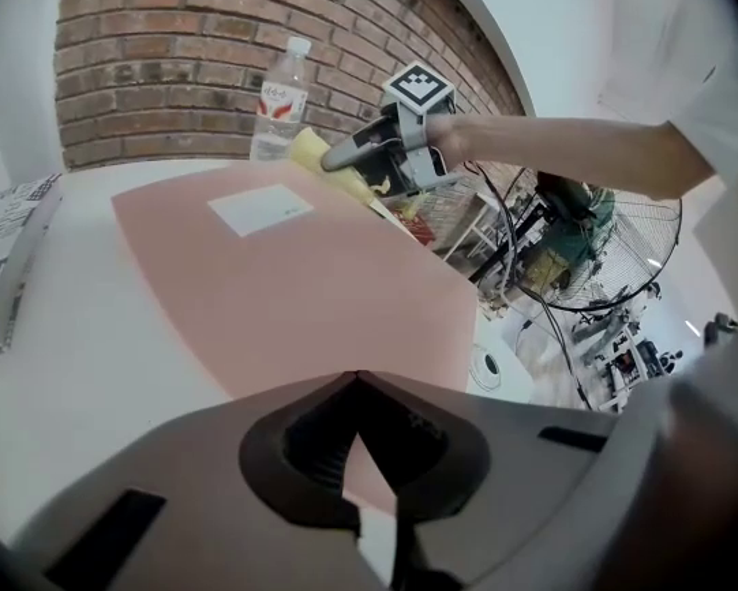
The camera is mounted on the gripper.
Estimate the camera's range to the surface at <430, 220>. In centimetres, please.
141.6 cm.
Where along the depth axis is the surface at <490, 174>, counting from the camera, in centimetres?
Roughly 138.0 cm.
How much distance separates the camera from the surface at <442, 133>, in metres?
Roughly 0.204 m from the viewpoint.
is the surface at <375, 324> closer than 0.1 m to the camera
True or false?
False.
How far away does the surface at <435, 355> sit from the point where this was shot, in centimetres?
That's 15.3 cm.
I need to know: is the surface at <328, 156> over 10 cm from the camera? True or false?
True.
